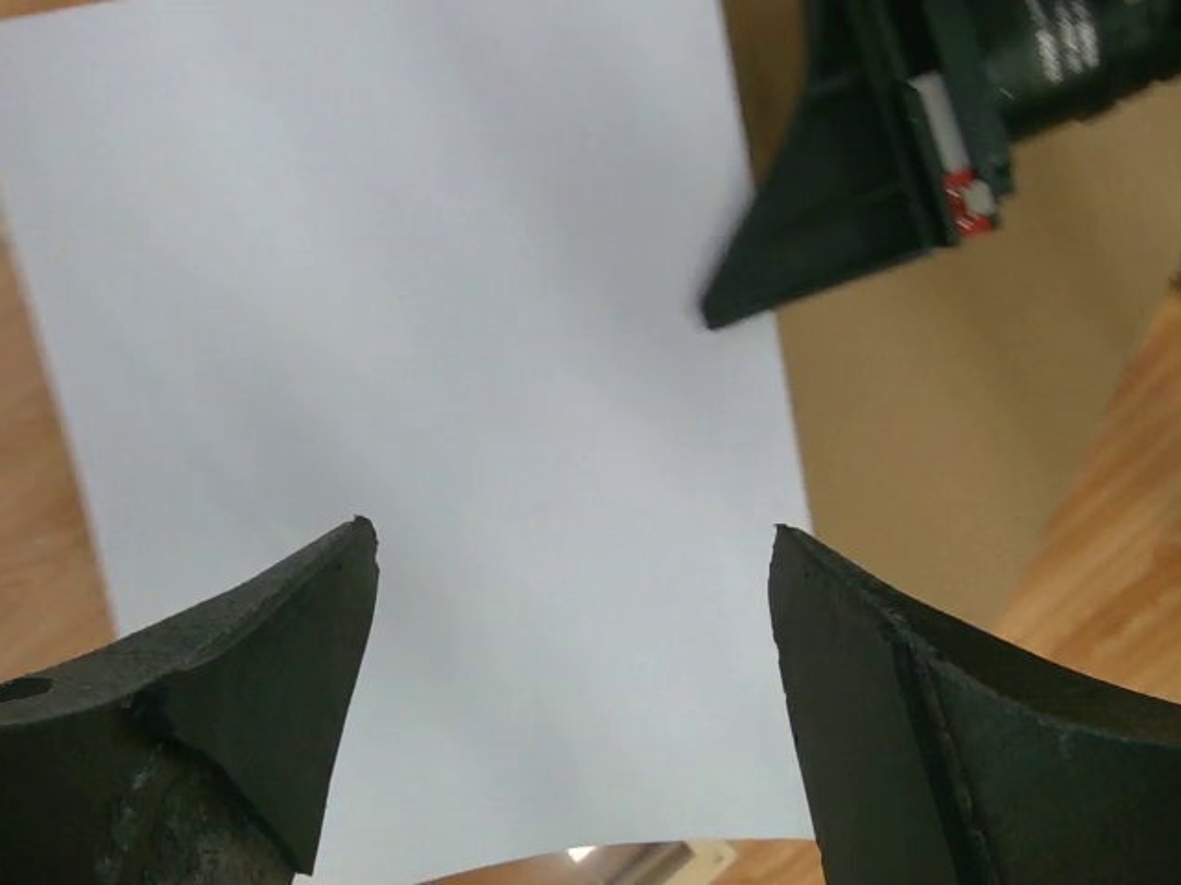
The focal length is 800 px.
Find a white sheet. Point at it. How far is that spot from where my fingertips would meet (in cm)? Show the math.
Where the fingertips would meet: pixel (569, 543), depth ~ 14.9 cm
White sheet: pixel (375, 207), depth ~ 32.1 cm
Ahead = object depth - fingertip depth = 32.1 - 14.9 = 17.2 cm
Right of the fingertips ~ -8.0 cm
Down from the fingertips ~ -11.5 cm
Total distance = sqrt(ahead**2 + right**2 + down**2) = sqrt(17.2**2 + (-8.0)**2 + (-11.5)**2) = 22.2 cm
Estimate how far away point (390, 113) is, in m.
0.315
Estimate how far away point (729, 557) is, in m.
0.320
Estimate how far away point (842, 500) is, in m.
0.379
